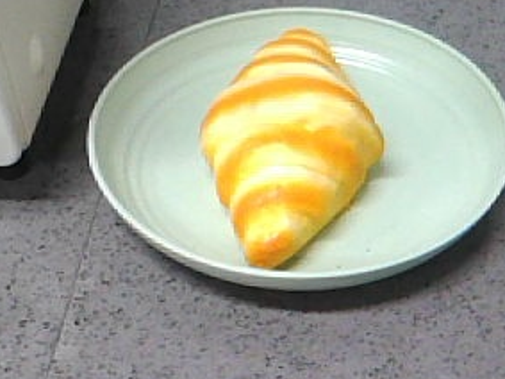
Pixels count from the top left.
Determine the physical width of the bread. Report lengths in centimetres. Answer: About 7.5 centimeters
